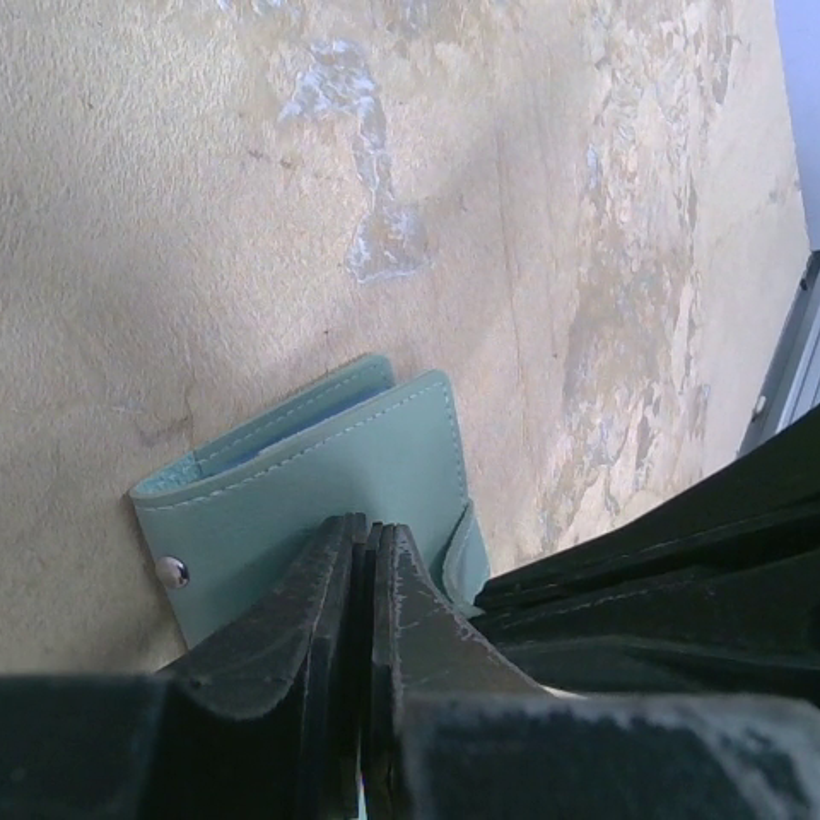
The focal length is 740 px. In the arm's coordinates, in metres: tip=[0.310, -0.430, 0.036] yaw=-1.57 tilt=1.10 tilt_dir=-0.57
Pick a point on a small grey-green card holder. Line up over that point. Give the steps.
Small grey-green card holder: pixel (352, 451)
Spot straight below the gripper: (369, 534)
Gap right in the picture: about 0.001 m
Gap up in the picture: about 0.017 m
Picture right, in the arm's axes = (cos(yaw), sin(yaw)) = (cos(-1.57), sin(-1.57)) = (0.001, -1.000)
Picture up, in the arm's axes = (-sin(yaw), cos(yaw)) = (1.000, 0.001)
Move = gap right * picture right + gap up * picture up = 0.001 * (0.001, -1.000) + 0.017 * (1.000, 0.001) = (0.017, -0.001) m
Target = tip + move = (0.310, -0.430) + (0.017, -0.001) = (0.327, -0.431) m
Length of the move = sqrt(0.017^2 + (-0.001)^2) = 0.017 m
Lined up before moving (within 0.02 m)? 0.017 < 0.02, so yes
